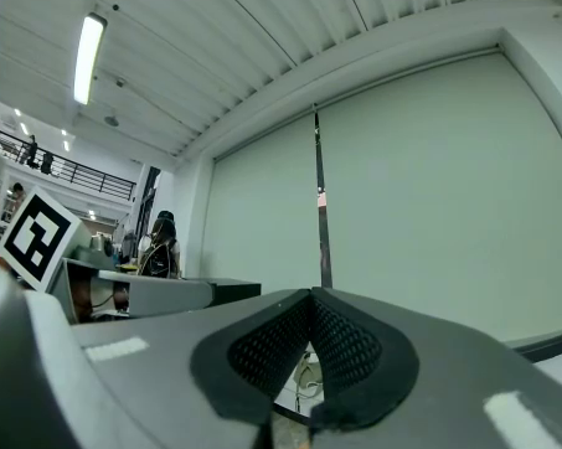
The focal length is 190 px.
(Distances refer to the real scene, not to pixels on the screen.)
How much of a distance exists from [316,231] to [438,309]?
35.92 inches

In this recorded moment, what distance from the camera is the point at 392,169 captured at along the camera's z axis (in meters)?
1.019

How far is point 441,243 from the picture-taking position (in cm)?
79.7

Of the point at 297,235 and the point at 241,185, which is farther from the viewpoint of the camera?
the point at 241,185

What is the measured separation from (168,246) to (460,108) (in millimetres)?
2493

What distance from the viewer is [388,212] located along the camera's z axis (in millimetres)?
1018

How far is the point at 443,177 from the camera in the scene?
801 mm

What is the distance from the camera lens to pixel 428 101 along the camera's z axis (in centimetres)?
85.3

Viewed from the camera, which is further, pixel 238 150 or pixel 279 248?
pixel 238 150

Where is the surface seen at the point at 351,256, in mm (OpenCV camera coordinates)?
(450, 213, 1154)

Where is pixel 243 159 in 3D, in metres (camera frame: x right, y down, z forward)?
(-0.447, -0.746, 2.097)

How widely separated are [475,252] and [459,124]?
0.783m

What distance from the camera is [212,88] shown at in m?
1.674

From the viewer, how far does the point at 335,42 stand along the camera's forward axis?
3.526 feet

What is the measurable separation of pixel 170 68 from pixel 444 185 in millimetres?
2503

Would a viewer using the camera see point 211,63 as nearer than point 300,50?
No

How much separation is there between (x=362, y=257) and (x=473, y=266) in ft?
2.088

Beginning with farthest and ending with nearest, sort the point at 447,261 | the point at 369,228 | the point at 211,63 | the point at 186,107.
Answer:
the point at 186,107 > the point at 211,63 > the point at 369,228 > the point at 447,261

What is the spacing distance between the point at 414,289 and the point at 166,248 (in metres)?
1.880

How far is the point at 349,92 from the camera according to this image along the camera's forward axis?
4.165ft

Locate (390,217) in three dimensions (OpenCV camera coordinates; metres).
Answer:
(0.656, -0.028, 1.010)

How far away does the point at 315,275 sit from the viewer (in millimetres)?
1296

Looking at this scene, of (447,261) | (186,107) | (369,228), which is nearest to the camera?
(447,261)
